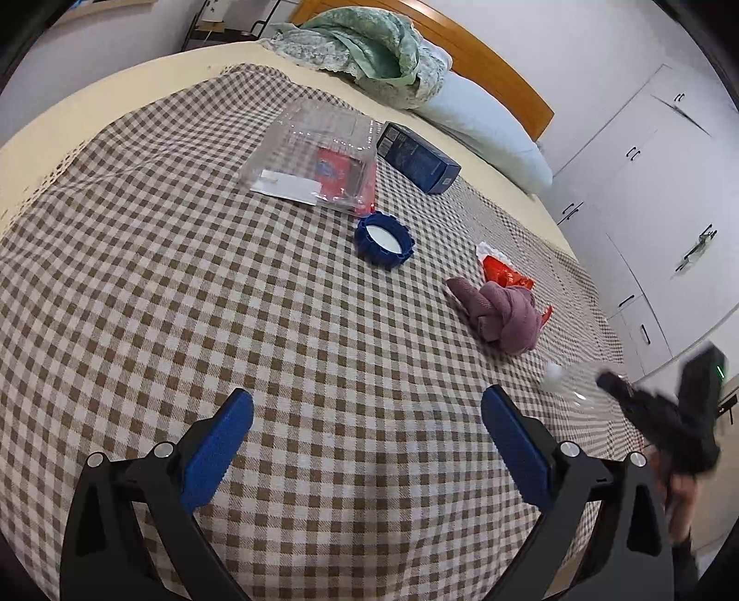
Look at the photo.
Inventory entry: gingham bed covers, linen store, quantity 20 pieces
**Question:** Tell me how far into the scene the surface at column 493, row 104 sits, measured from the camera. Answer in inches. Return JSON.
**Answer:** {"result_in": 36.3}

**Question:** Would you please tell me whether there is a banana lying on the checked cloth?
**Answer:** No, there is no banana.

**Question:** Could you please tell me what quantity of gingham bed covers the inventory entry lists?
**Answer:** 20 pieces

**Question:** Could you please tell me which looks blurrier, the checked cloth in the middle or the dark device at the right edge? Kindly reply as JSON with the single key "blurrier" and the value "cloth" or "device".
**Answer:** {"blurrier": "device"}

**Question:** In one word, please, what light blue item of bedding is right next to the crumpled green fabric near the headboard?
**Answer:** Pillow

